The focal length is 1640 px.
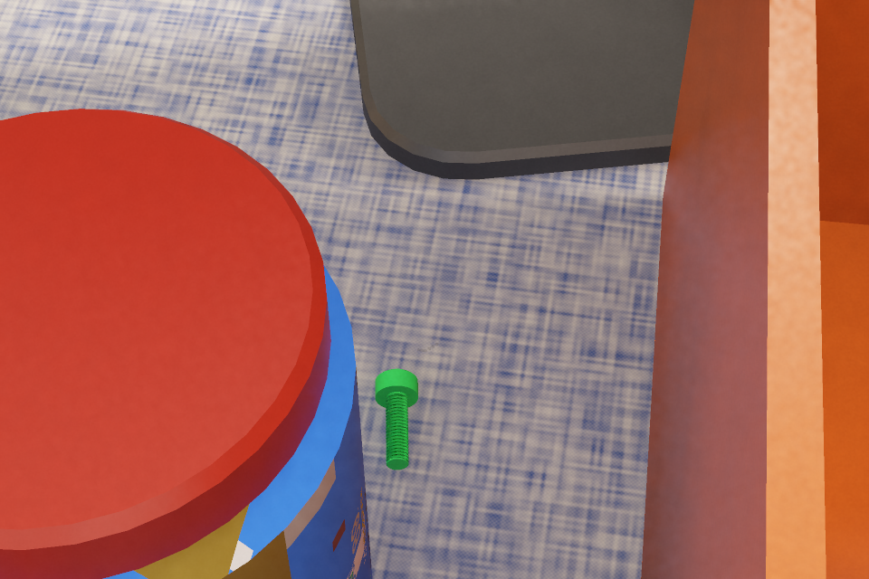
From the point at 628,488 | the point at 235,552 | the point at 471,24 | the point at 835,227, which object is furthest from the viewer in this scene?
the point at 471,24

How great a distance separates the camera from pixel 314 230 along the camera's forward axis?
0.397m

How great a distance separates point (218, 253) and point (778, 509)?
11.7cm

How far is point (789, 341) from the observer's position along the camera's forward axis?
168 mm

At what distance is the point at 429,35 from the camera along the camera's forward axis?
0.423m

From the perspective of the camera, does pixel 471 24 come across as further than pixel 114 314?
Yes

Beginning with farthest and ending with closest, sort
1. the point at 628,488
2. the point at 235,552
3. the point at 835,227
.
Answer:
the point at 835,227 → the point at 628,488 → the point at 235,552

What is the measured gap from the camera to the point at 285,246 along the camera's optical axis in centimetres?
24.9

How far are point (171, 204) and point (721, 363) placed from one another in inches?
3.60

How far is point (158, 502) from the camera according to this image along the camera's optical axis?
223 millimetres

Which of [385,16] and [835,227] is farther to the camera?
[385,16]

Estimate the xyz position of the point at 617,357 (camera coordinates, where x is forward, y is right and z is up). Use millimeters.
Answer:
(373, 42, -16)

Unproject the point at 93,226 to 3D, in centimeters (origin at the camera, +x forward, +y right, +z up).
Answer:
(25.2, -5.2, 1.0)

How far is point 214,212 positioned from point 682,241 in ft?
0.330

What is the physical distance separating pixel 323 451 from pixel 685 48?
0.208 meters

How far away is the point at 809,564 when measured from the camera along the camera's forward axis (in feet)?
0.499

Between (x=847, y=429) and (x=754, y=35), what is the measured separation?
166mm

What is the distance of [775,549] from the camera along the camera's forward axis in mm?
153

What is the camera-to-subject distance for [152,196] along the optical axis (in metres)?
0.255

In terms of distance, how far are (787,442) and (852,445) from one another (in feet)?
0.669

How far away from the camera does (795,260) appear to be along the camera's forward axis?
0.174 meters

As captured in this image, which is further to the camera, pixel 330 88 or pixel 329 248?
pixel 330 88

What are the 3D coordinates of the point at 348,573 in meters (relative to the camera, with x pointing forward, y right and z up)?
(0.282, -0.015, -0.049)
